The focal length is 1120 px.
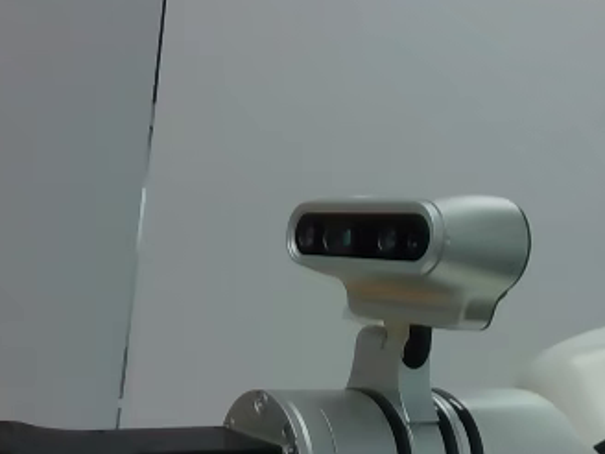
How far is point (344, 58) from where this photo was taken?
0.933 meters

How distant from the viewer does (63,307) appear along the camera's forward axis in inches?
33.31

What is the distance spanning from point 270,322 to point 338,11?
10.27 inches

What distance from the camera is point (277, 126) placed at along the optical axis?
0.941 metres

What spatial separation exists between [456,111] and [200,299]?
260mm

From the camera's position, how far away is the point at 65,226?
2.748 feet

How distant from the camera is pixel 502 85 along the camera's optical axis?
0.900m

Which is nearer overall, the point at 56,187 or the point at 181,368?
the point at 56,187

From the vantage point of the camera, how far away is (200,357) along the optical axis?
93.7cm

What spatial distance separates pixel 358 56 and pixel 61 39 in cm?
24.7

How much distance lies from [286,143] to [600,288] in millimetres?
276

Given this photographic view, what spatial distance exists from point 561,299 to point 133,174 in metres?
0.363

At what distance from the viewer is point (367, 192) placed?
916 millimetres

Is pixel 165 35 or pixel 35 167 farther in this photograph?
pixel 165 35

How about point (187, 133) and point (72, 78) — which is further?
point (187, 133)

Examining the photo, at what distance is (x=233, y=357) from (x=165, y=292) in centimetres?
8.2

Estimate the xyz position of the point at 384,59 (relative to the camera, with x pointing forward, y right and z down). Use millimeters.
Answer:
(925, 66, -135)

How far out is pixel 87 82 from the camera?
2.813 feet

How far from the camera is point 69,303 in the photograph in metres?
0.852

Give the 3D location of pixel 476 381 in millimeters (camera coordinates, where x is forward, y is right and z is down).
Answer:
(879, 136, 121)

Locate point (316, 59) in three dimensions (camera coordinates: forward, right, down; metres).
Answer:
(0.939, 0.011, -0.137)
